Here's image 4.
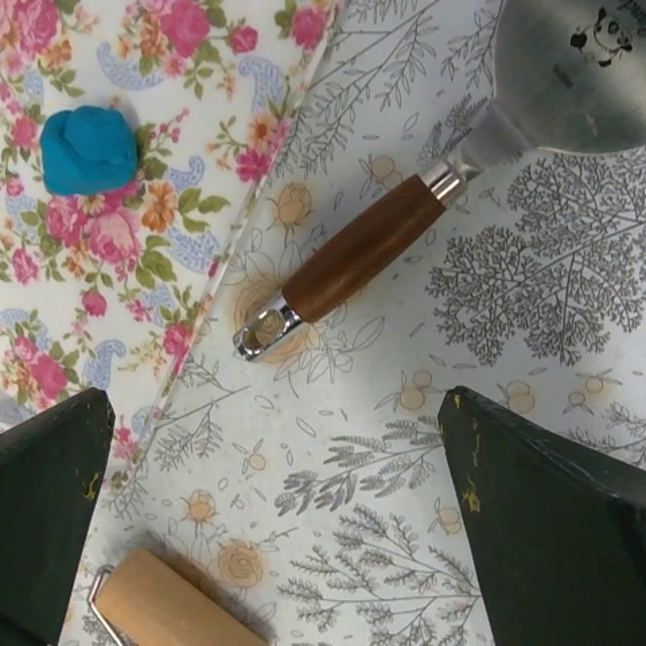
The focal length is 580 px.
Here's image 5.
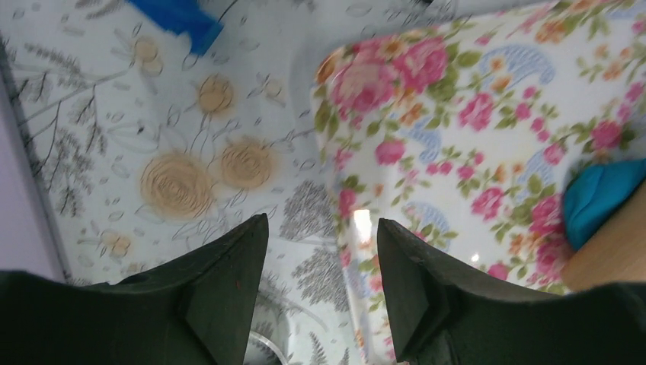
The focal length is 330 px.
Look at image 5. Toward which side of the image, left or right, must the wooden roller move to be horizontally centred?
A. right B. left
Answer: B
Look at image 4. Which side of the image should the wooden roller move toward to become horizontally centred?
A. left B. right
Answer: B
